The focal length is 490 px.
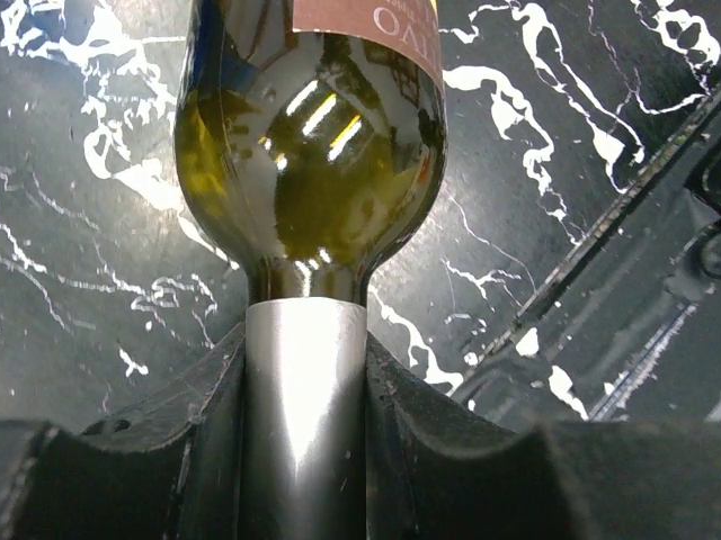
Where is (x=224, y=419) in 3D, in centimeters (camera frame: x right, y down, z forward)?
(-2.6, 2.9, 9.1)

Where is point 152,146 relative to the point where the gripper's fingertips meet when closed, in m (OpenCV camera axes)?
(-0.078, -0.076, 0.067)

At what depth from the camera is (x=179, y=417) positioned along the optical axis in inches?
2.89

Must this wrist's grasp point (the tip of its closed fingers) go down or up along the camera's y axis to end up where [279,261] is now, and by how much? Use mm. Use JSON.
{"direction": "up", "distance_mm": 21}

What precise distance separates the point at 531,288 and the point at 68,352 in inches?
9.16

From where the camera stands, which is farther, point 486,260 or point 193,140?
point 486,260

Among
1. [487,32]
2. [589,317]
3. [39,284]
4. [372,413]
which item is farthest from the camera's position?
[589,317]

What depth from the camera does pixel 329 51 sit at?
115mm

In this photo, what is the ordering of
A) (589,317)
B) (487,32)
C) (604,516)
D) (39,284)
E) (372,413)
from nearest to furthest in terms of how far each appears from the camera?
(604,516)
(372,413)
(39,284)
(487,32)
(589,317)

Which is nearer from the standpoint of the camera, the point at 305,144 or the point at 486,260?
the point at 305,144

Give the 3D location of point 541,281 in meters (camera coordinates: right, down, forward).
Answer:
(0.095, 0.006, 0.268)

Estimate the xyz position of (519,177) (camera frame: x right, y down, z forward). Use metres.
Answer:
(0.082, -0.048, 0.262)

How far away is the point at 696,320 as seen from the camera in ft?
0.963

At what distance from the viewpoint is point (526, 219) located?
26.4 centimetres

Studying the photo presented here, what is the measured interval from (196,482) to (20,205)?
0.194 metres

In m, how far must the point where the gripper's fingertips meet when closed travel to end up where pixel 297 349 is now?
0.039

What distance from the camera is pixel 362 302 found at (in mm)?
124

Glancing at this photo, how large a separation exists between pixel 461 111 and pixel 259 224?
0.552ft

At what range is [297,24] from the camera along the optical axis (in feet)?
0.378

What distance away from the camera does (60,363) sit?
0.210 metres

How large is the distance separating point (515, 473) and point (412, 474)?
0.028m

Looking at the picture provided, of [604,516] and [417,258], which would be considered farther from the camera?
[417,258]

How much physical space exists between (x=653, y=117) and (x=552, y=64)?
66mm

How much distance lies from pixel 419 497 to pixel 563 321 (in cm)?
23.2

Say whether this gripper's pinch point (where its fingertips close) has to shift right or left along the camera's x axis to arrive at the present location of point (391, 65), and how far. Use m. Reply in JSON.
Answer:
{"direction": "right", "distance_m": 0.025}

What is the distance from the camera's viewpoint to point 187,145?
0.125m

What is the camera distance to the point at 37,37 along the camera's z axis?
0.200 meters
